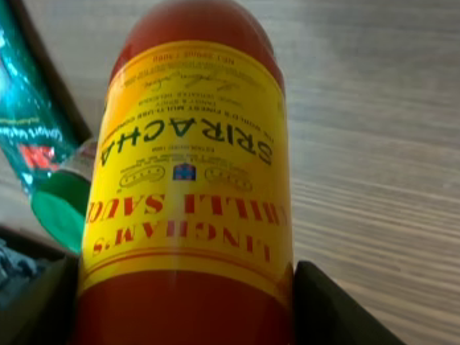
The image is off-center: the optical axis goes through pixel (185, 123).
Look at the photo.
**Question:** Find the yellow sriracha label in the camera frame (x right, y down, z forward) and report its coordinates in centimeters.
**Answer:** [0.0, 1.7, 8.3]

